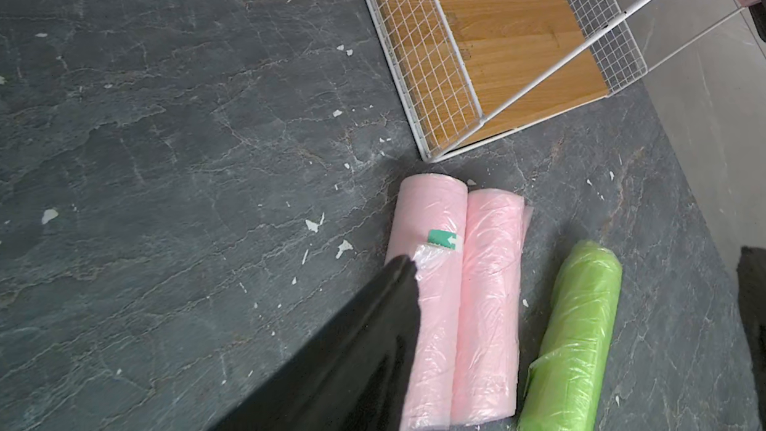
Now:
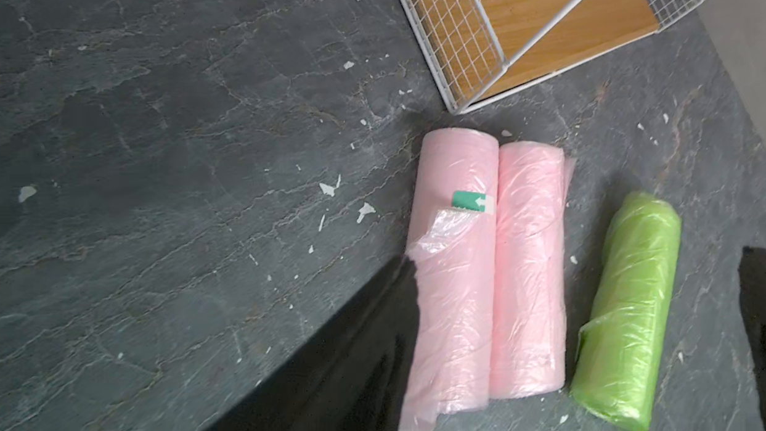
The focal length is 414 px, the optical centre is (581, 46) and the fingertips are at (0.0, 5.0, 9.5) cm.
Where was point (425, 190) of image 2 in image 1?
[402, 229]
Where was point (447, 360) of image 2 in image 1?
[418, 380]
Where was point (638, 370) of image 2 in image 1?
[581, 401]
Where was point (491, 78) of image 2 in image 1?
[467, 131]
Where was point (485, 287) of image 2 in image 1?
[452, 318]
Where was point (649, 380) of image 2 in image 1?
[590, 411]
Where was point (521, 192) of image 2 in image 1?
[486, 234]
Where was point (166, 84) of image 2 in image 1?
[178, 122]
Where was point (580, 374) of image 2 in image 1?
[528, 407]
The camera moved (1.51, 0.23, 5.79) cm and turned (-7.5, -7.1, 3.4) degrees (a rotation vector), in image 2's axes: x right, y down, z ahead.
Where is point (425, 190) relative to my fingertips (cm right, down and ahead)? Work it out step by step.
Same point in image 1: (402, 229)
Lens distortion: small
With the camera's turn undone = (402, 229) rotated by (7.5, 7.1, -3.4) degrees = (475, 169)
Parallax in x = 475 − 425 = 50 px
Pixels from centre = 475 − 581 = -106 px
Depth = (focal length × move right − pixels from centre × move ahead) ÷ parallax = (414 × 1.51 − (-106) × 5.79) ÷ 50 = (625.14 − (-613.74)) ÷ 50 = 1238.88 ÷ 50 = 24.8 cm
Right of the camera ≈ -9.4 cm
Down from the camera ≈ 8.1 cm
Offset = (right, down, depth) − fingertips = (-9.4, 8.1, 24.8) − (0.0, 5.0, 9.5) = (-9.4, 3.1, 15.3) cm
Between the fingers? no
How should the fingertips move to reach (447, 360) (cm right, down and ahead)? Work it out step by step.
Same point in image 1: (418, 380)
Lens distortion: small
With the camera's turn undone = (418, 380) rotated by (7.5, 7.1, -3.4) degrees = (502, 296)
Parallax in y = 296 − 360 = -64 px
Pixels from centre = 296 − 46 = 250 px
Depth = (focal length × move down − pixels from centre × move ahead) ÷ parallax = (414 × 0.23 − 250 × 5.79) ÷ (-64) = (95.22 − 1447.5) ÷ (-64) = -1352.28 ÷ (-64) = 21.1 cm
Right of the camera ≈ -6.8 cm
Down from the camera ≈ 15.0 cm
Offset = (right, down, depth) − fingertips = (-6.8, 15.0, 21.1) − (0.0, 5.0, 9.5) = (-6.8, 10.0, 11.6) cm
Between the fingers? no
